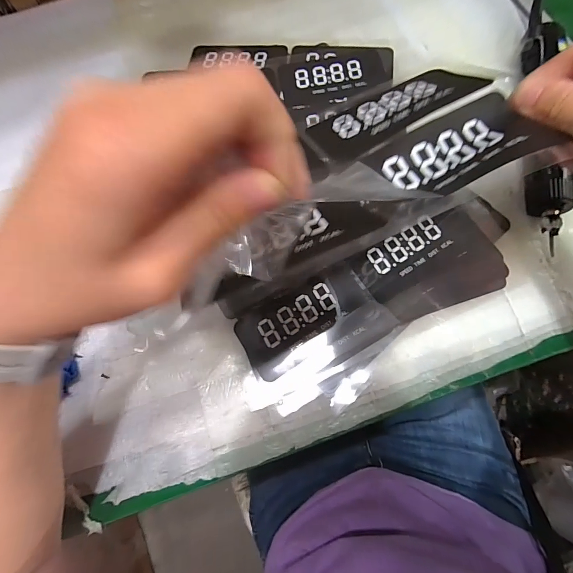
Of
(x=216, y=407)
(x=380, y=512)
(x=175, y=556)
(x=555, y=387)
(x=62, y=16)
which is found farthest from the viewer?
(x=175, y=556)

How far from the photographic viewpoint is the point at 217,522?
36.98 inches

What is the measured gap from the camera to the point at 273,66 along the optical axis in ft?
1.16

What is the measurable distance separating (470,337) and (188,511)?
1.00 m

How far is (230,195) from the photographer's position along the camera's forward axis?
116 mm

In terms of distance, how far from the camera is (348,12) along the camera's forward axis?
37.1cm

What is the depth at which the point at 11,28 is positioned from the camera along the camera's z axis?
0.38m

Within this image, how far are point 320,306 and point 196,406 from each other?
0.432 ft

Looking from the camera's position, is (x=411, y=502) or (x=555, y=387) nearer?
(x=411, y=502)

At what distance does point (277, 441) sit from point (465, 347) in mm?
172

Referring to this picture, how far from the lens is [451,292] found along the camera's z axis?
28.5cm

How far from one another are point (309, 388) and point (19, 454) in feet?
0.60

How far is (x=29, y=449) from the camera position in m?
0.15

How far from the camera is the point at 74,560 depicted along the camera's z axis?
0.64 metres

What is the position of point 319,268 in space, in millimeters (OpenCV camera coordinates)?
(29, -16, 293)

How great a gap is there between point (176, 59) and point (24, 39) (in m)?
0.18

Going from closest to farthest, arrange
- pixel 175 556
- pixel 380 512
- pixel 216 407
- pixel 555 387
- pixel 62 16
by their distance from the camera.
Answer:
pixel 216 407 → pixel 380 512 → pixel 62 16 → pixel 555 387 → pixel 175 556

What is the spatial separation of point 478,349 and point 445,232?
10.4 cm

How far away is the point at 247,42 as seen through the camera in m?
0.37

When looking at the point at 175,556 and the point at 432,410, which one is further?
the point at 175,556

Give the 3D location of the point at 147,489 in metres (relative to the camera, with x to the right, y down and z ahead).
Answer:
(-0.108, 0.157, 0.256)

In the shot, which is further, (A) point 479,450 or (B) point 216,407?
(A) point 479,450

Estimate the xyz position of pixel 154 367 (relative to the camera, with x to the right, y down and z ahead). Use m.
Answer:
(-0.111, 0.068, 0.275)
